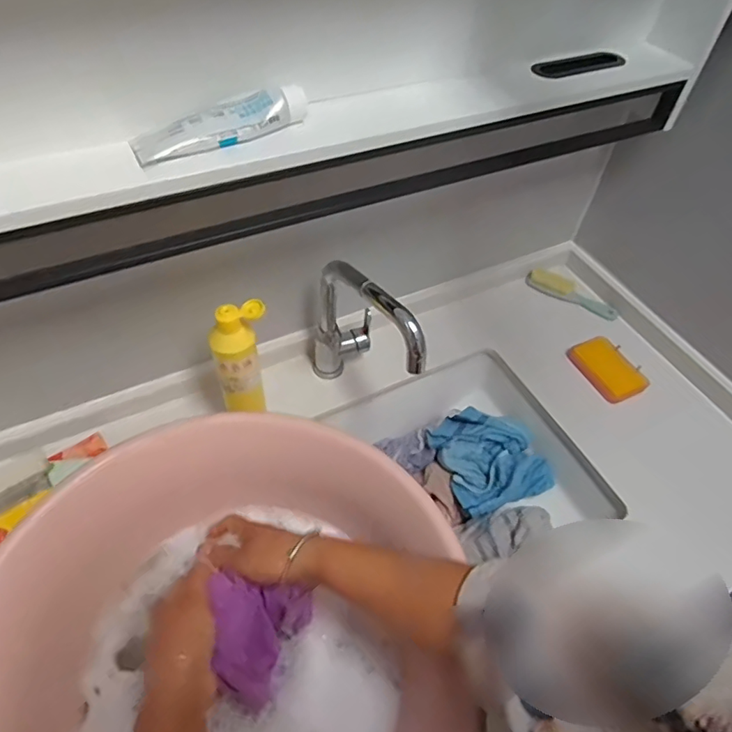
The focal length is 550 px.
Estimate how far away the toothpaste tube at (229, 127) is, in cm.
50.0
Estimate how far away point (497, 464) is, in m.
0.80
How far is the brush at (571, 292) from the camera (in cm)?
94.8
